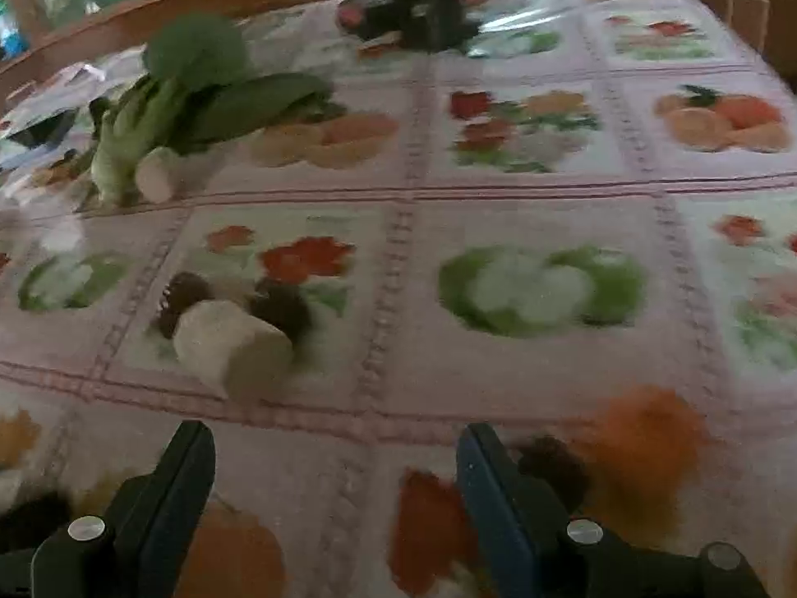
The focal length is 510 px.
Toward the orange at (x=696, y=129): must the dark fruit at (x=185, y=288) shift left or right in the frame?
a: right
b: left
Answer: a
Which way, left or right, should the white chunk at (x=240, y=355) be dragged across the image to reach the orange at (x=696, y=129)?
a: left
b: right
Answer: b
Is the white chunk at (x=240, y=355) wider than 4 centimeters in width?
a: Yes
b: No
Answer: b
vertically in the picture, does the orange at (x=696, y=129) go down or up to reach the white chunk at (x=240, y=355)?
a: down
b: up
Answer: a
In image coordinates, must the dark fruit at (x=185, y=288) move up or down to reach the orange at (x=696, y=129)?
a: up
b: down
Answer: a
